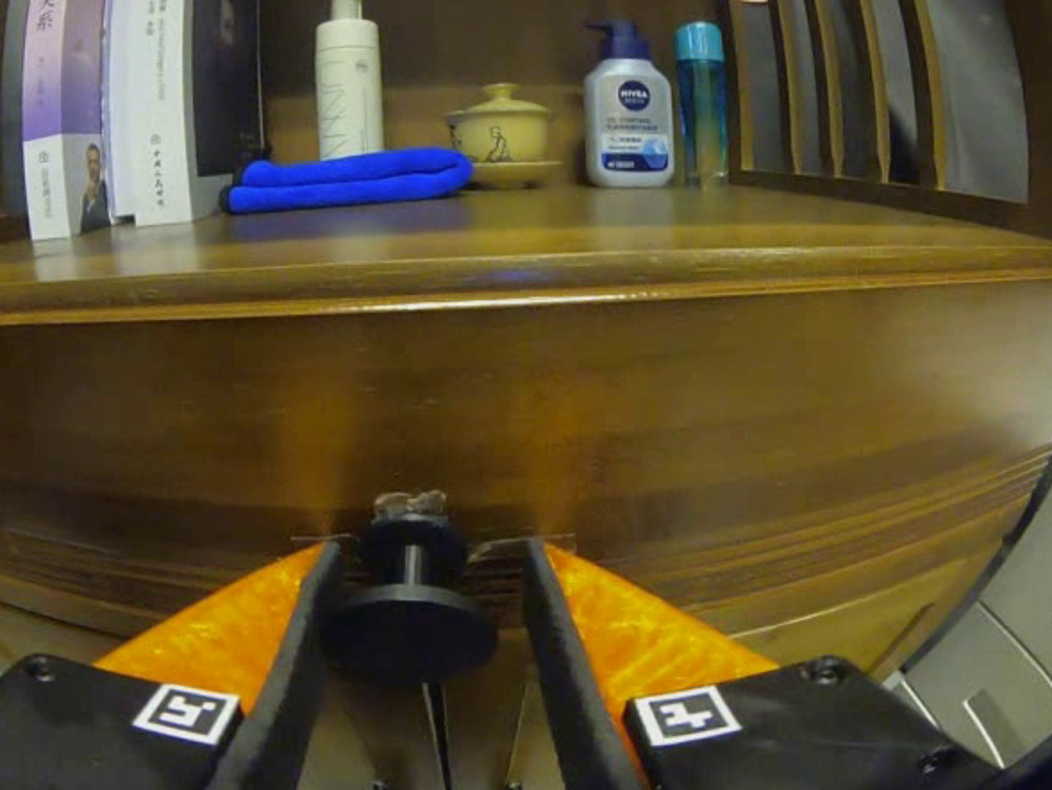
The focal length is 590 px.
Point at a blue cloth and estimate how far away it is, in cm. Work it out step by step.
Location: (349, 177)
Endpoints: (229, 190), (472, 169)
Apparent span = sqrt((472 - 229)**2 + (190 - 169)**2) = 244 px
Real span ~ 13.2 cm
Depth = focal length * real span / apparent span = 590 * 13.2 / 244 = 31.9 cm
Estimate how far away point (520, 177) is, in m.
0.37
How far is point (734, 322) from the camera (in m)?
0.12
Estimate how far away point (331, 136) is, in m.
0.35
